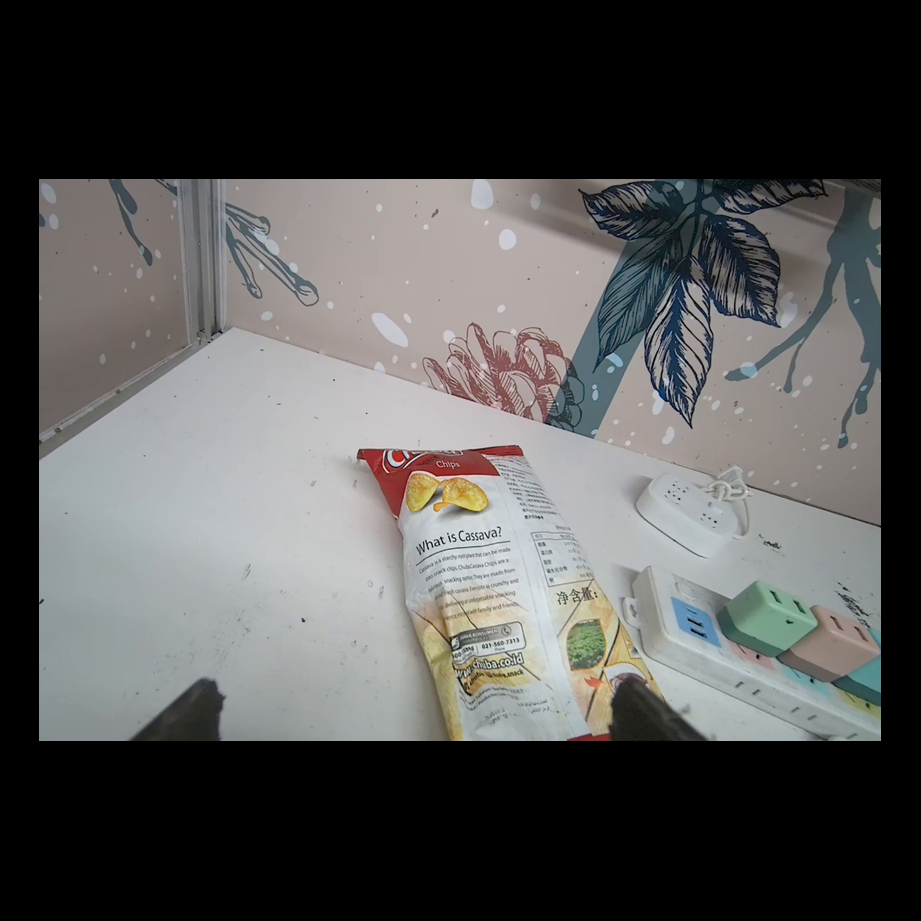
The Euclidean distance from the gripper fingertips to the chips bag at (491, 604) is 18.9 centimetres.
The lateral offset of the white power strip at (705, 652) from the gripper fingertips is 22.6 centimetres to the right.
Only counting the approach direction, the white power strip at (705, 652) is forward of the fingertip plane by 14.9 centimetres.
